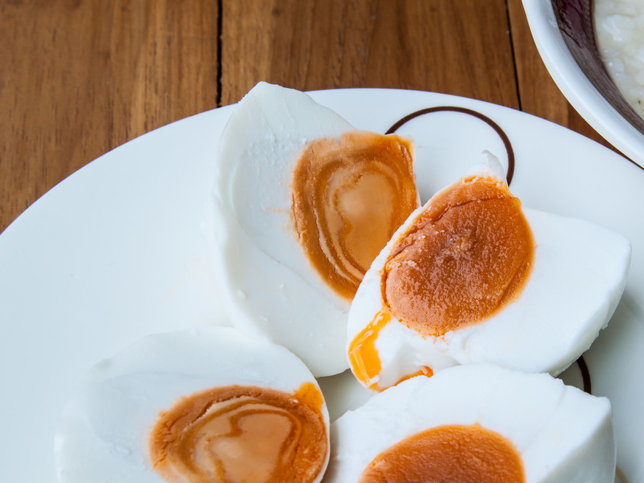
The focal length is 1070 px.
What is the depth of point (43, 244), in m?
0.226
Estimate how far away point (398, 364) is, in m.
0.209
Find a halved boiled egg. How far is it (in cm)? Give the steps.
Location: (303, 218)
Opposite edges: (306, 364), (312, 98)
Apparent size = sqrt((312 - 306)^2 + (364 - 98)^2) = 266 px
Physical size: about 5.4 cm
Distance from the camera = focal length * physical size / apparent size = 1070 * 5.4 / 266 = 21.7 cm
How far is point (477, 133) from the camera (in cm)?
24.6
